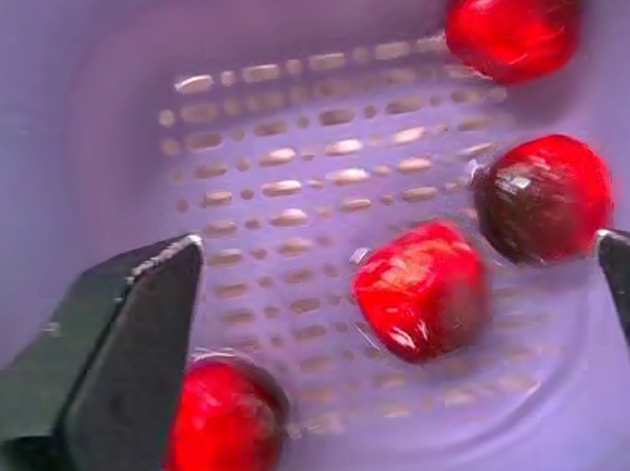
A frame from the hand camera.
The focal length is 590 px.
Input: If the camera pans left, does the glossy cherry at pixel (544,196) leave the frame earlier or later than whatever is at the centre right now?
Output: earlier
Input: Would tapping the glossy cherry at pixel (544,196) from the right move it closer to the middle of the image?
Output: yes
